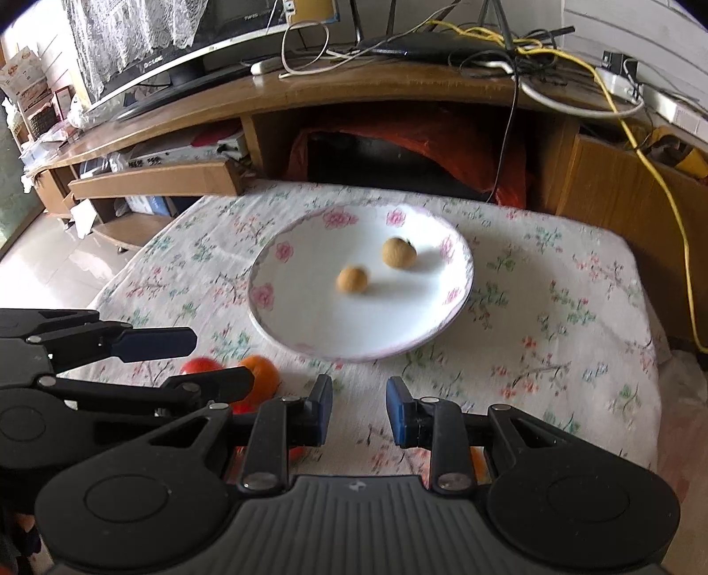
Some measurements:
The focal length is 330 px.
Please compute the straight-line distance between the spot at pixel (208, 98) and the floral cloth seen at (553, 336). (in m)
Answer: about 0.562 m
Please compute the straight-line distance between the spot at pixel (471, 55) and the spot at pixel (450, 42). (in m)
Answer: about 0.074 m
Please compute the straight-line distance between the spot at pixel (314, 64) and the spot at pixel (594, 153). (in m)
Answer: about 0.439 m
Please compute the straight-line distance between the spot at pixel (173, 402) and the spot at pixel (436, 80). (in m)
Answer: about 0.364 m
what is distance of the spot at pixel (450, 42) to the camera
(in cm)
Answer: about 35.7 cm
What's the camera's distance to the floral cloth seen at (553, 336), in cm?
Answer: about 22.8 cm
